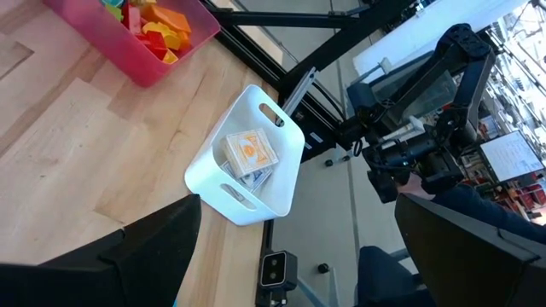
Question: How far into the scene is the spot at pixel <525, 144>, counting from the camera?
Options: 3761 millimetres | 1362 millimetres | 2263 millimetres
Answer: 3761 millimetres

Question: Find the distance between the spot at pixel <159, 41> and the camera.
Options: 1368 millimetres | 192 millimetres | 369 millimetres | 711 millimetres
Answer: 369 millimetres

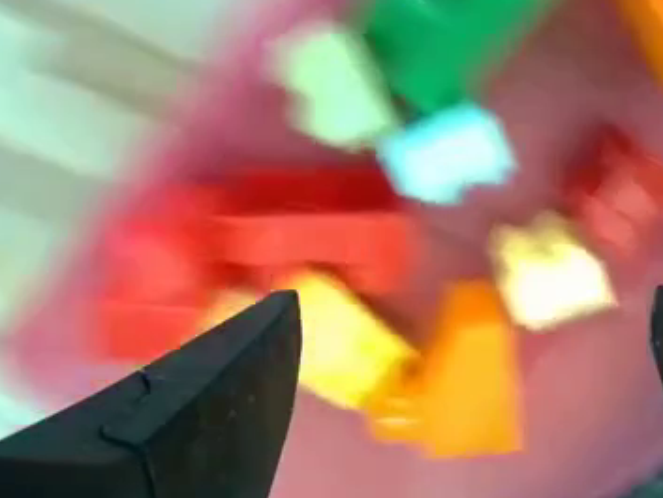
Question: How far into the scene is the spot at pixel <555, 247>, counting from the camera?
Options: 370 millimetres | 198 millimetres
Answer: 198 millimetres

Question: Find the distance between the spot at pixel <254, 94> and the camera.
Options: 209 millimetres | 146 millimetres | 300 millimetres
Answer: 209 millimetres

